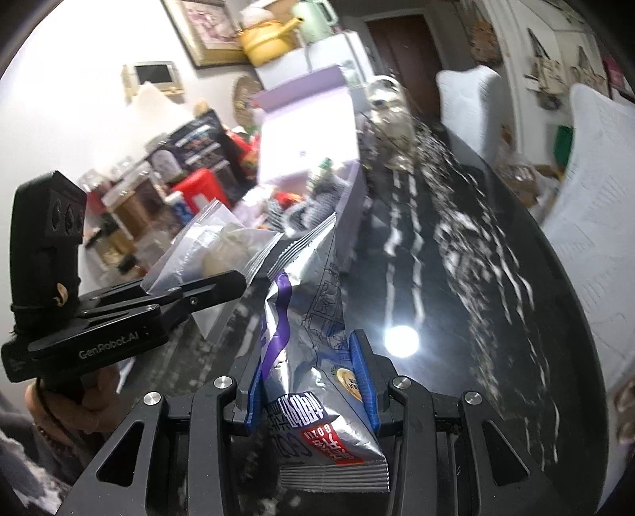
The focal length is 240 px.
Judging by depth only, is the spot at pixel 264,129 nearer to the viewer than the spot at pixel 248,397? nope
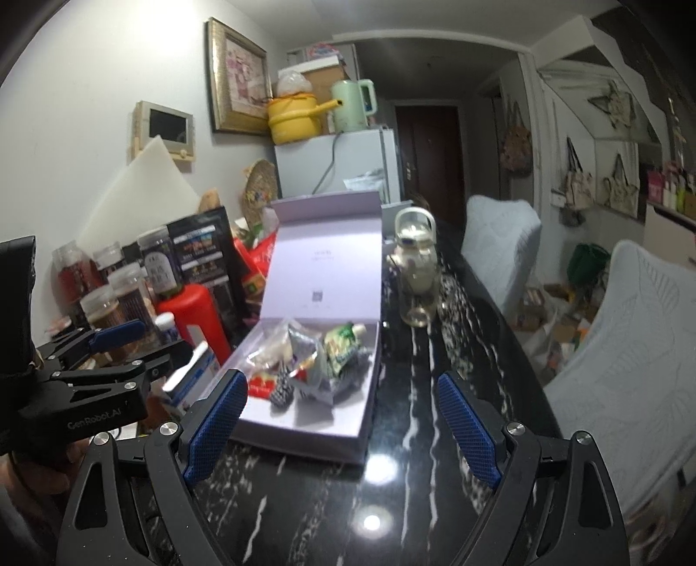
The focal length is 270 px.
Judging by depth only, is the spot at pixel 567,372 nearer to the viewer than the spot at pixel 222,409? nope
